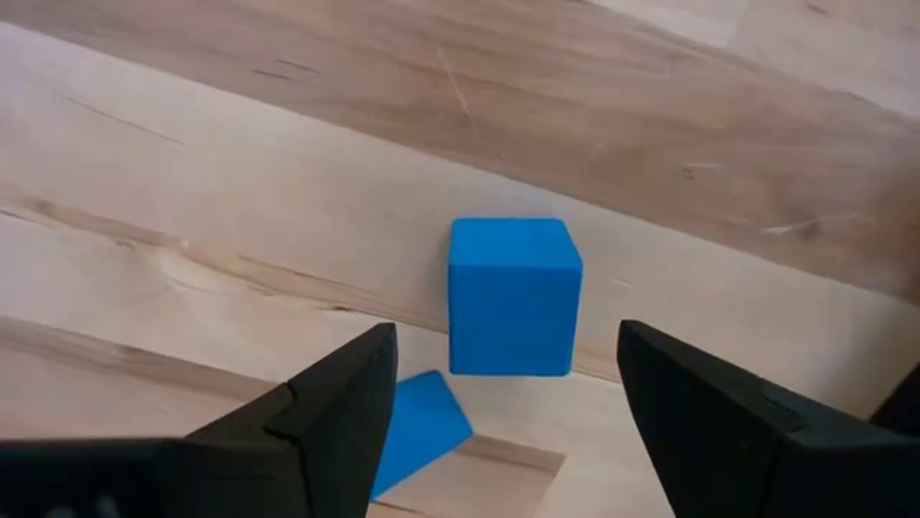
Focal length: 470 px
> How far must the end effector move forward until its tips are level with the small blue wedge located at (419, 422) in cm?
approximately 2.7 cm
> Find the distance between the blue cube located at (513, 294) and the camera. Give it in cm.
approximately 10.3 cm
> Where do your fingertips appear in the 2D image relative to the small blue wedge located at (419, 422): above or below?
above
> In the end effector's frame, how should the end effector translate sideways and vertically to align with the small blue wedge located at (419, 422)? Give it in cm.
left: 2.7 cm and down: 4.6 cm
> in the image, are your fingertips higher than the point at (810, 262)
no
